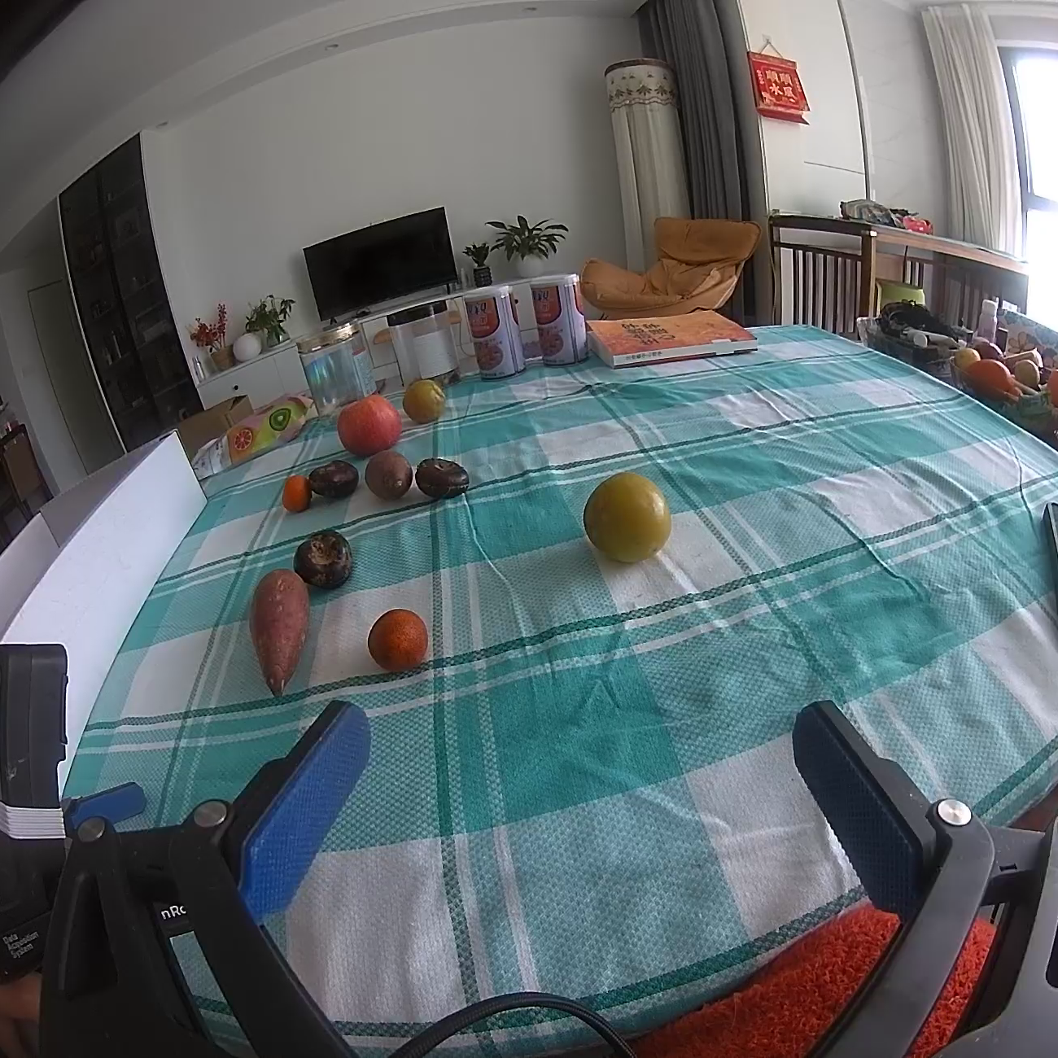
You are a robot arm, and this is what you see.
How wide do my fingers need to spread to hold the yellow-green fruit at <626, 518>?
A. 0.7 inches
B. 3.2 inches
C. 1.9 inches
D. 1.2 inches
C

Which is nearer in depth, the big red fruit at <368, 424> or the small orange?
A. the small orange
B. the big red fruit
A

